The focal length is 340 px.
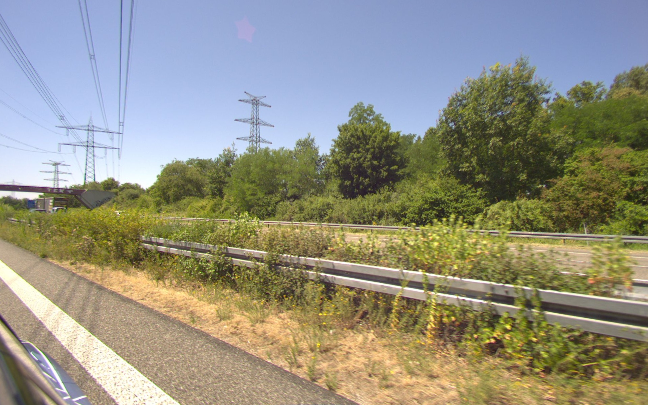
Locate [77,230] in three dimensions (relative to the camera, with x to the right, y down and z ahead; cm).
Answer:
(-798, 95, 1112)

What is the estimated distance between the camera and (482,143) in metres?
28.8

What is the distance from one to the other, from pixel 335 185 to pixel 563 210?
70.3 ft

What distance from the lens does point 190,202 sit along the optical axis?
61.8m

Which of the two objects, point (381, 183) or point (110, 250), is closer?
point (110, 250)

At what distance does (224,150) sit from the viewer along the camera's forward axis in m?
51.9

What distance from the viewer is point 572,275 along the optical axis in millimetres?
2992

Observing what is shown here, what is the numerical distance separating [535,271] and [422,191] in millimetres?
25122

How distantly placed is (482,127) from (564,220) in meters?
7.72

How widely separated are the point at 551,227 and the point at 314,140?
95.3ft

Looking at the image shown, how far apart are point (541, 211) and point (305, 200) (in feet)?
72.3

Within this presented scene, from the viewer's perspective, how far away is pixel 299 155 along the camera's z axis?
137 feet

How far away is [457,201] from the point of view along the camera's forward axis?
25192mm

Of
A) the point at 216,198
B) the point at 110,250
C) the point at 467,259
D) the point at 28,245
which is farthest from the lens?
the point at 216,198

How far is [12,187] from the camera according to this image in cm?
7480

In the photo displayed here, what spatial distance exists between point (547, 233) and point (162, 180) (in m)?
62.4

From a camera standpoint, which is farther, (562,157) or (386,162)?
(386,162)

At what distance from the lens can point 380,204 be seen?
95.3ft

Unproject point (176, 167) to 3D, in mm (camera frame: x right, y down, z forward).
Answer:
(-27509, -6358, 65146)

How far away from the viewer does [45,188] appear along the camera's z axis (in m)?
78.9

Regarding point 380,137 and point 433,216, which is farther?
point 380,137

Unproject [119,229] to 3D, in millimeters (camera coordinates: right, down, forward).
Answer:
(-5413, 751, 9137)

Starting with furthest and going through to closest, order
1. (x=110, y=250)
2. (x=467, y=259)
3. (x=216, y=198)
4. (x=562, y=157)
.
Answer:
(x=216, y=198)
(x=562, y=157)
(x=110, y=250)
(x=467, y=259)
